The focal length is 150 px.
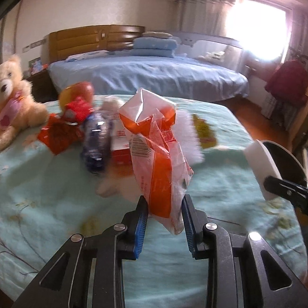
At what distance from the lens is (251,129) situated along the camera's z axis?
138.1 cm

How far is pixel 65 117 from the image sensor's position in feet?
0.680

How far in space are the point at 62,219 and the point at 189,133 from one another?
7.60 inches

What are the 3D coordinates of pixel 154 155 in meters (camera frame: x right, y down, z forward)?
(0.000, 0.001, 0.105)

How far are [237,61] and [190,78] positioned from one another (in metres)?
1.314

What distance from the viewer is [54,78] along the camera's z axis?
3.295ft

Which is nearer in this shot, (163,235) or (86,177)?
(163,235)

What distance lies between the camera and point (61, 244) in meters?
0.117

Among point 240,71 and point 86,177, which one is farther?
point 240,71

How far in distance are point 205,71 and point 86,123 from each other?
0.896 metres

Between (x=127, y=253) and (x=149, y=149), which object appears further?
(x=149, y=149)

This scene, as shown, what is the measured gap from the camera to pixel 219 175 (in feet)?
0.683

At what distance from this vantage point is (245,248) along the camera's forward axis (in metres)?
0.054

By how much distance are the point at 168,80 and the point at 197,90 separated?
0.252 meters

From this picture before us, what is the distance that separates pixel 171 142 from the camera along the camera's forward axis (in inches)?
4.39

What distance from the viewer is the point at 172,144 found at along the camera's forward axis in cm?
11.1

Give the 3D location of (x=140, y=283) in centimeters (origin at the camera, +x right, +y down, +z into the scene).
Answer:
(-1.6, 12.3, 9.8)

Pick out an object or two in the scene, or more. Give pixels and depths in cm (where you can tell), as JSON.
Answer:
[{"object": "crushed bottle", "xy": [97, 140], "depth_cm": 19.8}, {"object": "teddy bear", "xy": [9, 99]}, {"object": "teal bedspread", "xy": [44, 213], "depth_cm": 14.0}, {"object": "blue bed", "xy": [149, 73], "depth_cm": 54.7}, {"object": "yellow wrapper", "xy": [204, 130], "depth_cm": 21.6}]
